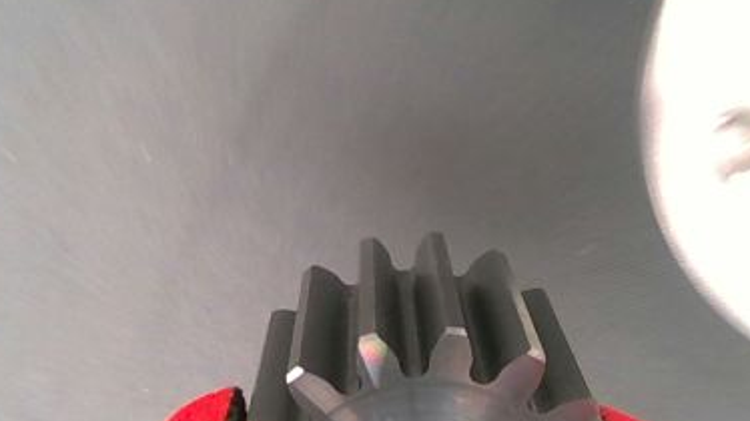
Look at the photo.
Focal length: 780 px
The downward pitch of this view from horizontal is 68 deg.
